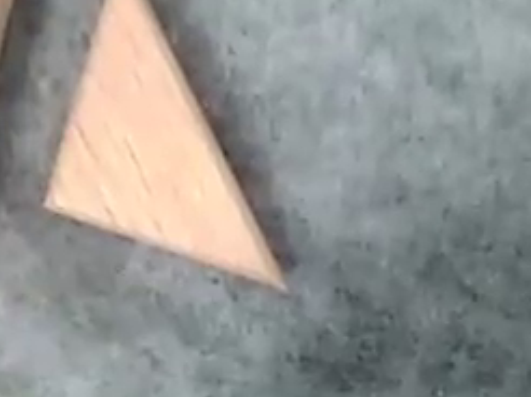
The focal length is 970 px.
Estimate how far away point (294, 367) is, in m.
0.142
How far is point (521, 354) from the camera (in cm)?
14.2
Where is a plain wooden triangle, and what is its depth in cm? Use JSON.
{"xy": [150, 145], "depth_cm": 13.0}
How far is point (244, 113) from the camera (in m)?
0.136
